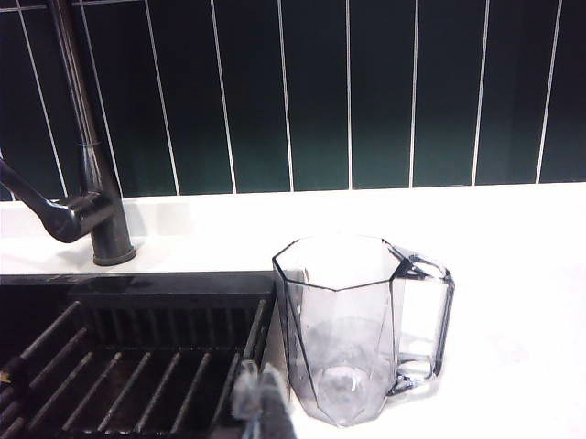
From where the picture was taken, the point at <55, 266> is about 50.4 centimetres away.
Seen from the camera, of the point at <345, 228> and the mug @ <352, 320> the further one is the point at <345, 228>.
From the viewpoint, the point at <365, 167> is farther than the point at <344, 347> by approximately 29.2 centimetres.
The image puts the point at <514, 285> at a depth of 40.7 centimetres.
The point at <269, 240> has a depth from the camera of 54.3 centimetres.
The estimated depth of the point at <284, 142> from the camera is 53.2 centimetres.
